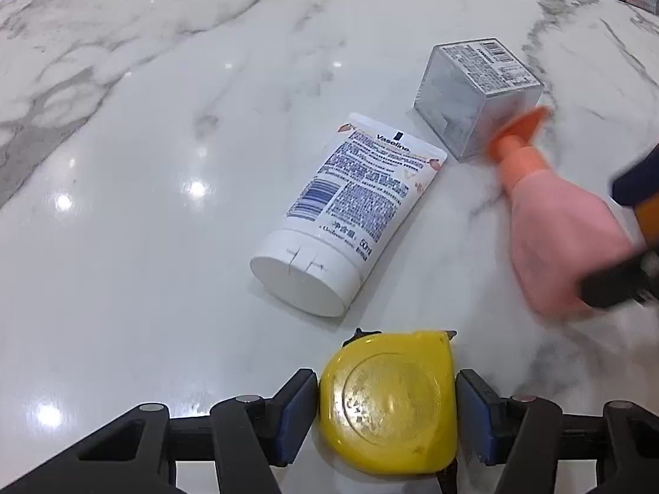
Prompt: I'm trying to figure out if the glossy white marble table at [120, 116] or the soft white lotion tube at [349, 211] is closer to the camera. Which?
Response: soft white lotion tube

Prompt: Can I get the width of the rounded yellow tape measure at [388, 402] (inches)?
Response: 1.7

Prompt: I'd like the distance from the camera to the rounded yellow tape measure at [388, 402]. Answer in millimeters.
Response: 139

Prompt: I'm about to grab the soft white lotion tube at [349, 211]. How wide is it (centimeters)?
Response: 4.2

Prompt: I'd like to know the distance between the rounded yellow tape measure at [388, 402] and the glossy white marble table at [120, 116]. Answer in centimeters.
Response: 21.6

